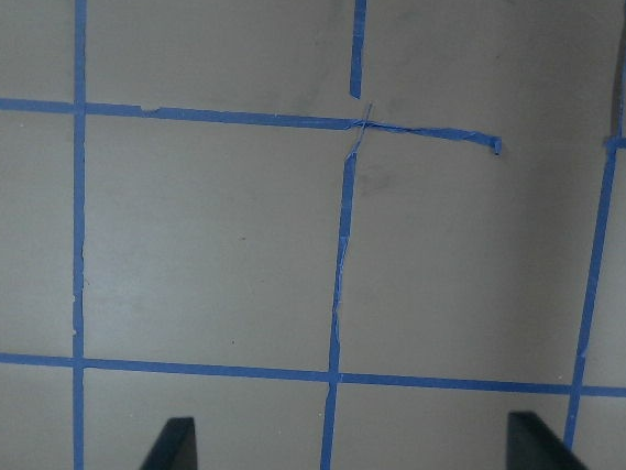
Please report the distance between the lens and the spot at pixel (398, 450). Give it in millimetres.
499 mm
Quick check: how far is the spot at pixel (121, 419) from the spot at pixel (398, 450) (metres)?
0.272 m
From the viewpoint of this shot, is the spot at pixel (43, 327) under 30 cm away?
nope
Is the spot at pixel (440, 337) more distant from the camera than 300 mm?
yep
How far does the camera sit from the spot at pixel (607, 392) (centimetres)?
49.3 cm
